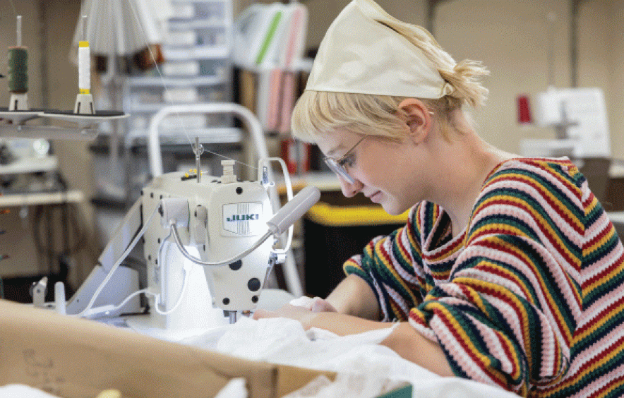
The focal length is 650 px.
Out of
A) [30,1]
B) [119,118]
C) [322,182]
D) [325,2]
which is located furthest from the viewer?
[325,2]

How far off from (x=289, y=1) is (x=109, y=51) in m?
2.28

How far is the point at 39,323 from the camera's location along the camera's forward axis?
64 cm

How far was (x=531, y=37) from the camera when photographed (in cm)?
437

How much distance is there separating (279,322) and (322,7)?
3.41m

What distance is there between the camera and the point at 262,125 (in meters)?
3.42

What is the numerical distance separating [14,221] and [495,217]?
119 centimetres

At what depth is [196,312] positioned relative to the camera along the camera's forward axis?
1077 millimetres

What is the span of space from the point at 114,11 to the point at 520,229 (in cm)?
86

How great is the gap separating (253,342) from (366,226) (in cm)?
176

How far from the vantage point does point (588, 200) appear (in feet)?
2.79

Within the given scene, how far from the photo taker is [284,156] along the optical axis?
3545mm

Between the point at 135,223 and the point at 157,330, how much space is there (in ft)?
0.90

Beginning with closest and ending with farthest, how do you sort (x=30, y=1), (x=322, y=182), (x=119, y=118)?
(x=119, y=118), (x=30, y=1), (x=322, y=182)

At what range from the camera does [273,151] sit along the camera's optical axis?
388 cm

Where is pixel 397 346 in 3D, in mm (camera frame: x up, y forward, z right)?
(-165, 729, 96)

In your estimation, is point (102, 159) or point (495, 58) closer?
point (102, 159)

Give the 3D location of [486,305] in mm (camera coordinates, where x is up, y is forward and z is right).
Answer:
(-117, 708, 190)

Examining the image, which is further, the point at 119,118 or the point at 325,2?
the point at 325,2

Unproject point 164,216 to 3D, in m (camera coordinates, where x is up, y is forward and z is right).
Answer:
(-0.03, 1.06, -0.24)

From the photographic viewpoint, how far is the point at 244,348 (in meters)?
0.70

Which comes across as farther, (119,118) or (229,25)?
(229,25)

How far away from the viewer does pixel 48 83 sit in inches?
113
